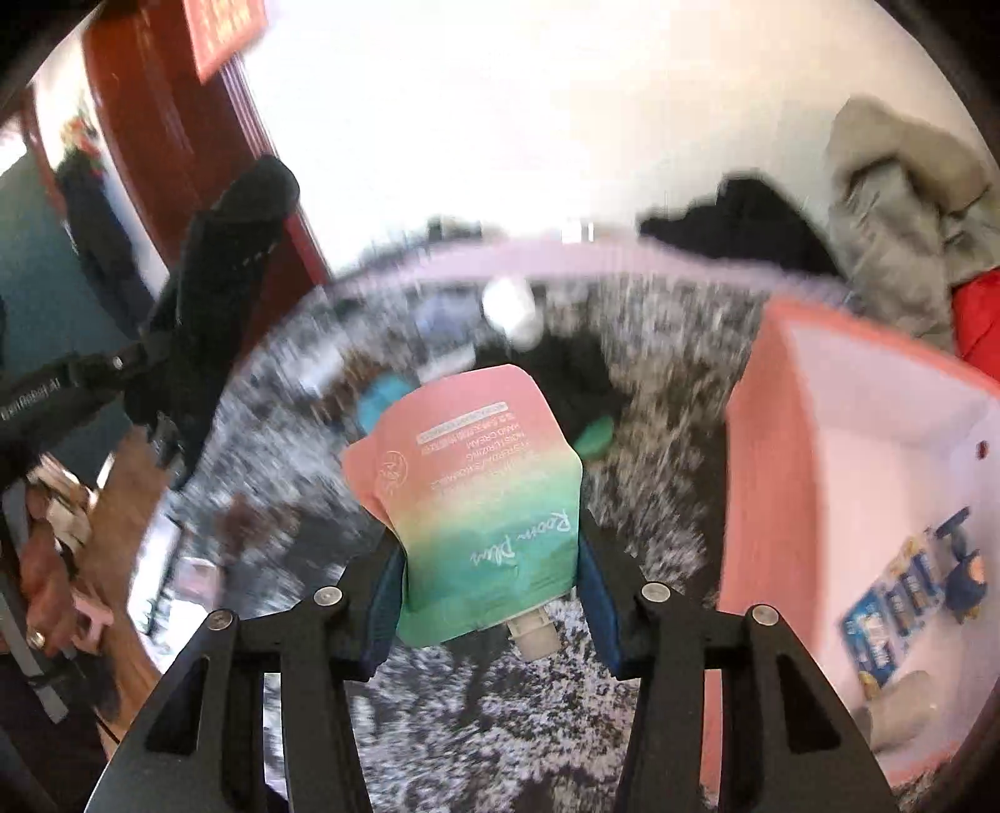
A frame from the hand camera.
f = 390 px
The vertical direction in the picture that takes the white cup to the cloth seen at (500, 718) is down.
Vertical direction of the white cup from the pink-to-green spout pouch in the frame: up
the depth move for the pink-to-green spout pouch to reach the white cup, relative to the camera, is farther
the white cup is the destination; in depth from the camera, the cloth seen at (500, 718) goes farther
